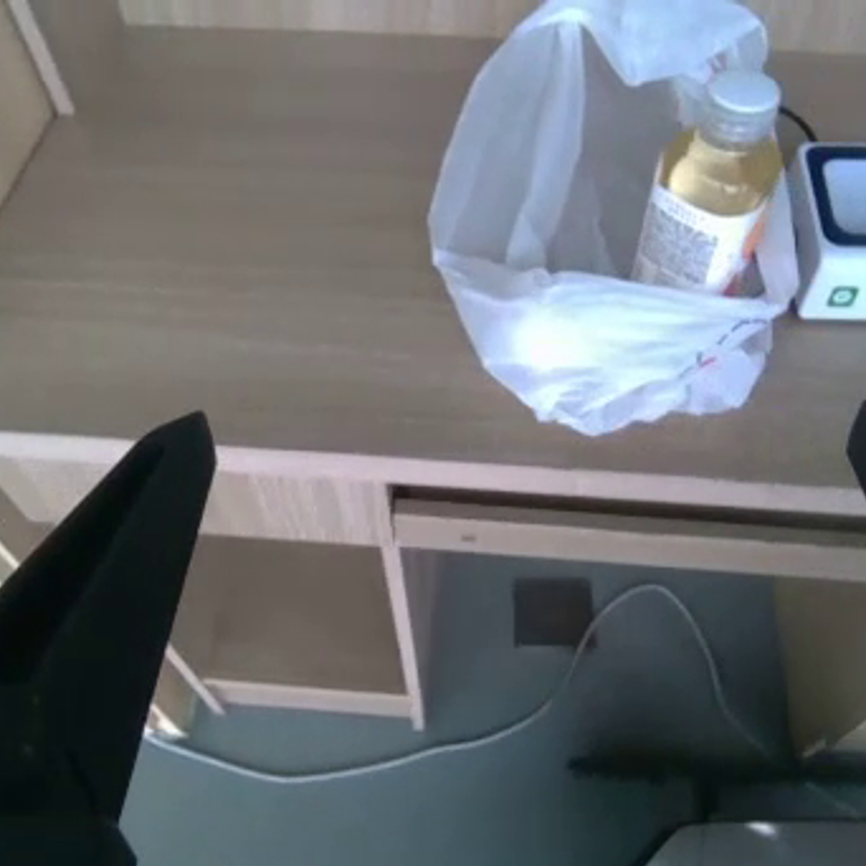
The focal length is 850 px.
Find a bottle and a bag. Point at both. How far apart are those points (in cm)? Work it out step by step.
Bottle: at (722, 160), depth: about 44.0 cm
Bag: at (616, 353), depth: about 47.2 cm
Gap across the image: about 10.8 cm
Depth gap = 47.2 - 44.0 = 3.2 cm
Distance = sqrt(gap across the image^2 + depth gap^2) = sqrt(10.8^2 + 3.2^2) = 11.3 cm
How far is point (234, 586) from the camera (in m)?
1.099
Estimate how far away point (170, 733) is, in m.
1.086
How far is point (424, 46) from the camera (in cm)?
75.6
